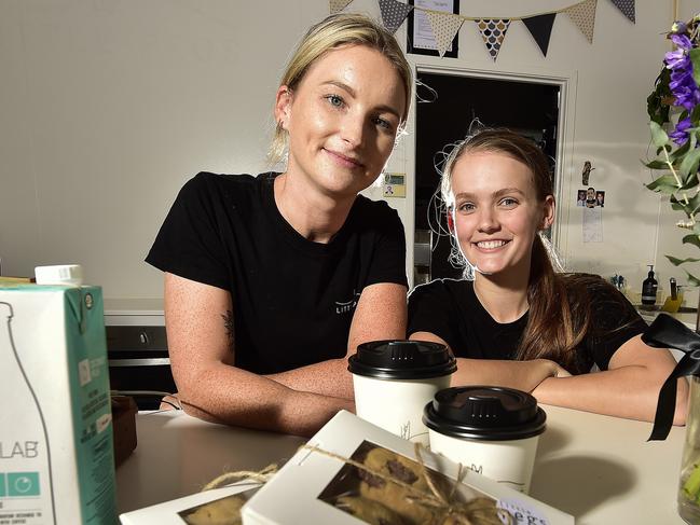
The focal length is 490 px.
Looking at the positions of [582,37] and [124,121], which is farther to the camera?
[582,37]

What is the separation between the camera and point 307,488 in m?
0.33

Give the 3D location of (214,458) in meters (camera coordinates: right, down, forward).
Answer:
(-0.17, 0.25, 0.63)

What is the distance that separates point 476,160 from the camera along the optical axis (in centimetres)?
122

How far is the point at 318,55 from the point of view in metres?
0.99

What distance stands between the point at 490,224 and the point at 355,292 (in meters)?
0.36

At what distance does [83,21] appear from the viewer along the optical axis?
2277 millimetres

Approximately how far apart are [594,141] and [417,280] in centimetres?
138

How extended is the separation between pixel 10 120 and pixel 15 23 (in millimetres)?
435

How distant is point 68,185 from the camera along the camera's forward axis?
2.34 meters

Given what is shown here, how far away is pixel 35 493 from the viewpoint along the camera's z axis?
37cm

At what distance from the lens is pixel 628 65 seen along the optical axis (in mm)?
2938

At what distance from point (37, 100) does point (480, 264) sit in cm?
222

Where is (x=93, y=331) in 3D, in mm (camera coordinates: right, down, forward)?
(-208, 56, 395)

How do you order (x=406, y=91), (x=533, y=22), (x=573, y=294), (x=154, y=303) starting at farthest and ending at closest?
1. (x=533, y=22)
2. (x=154, y=303)
3. (x=573, y=294)
4. (x=406, y=91)

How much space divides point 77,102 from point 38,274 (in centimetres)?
230

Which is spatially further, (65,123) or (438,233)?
(438,233)

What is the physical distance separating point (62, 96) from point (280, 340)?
6.45 feet

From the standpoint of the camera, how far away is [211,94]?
2.45 metres

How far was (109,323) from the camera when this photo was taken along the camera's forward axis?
2128 mm

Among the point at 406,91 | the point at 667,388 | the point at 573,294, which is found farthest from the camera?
the point at 573,294

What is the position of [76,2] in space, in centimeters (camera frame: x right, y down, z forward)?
(-127, -120, 226)

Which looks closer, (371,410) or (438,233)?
(371,410)
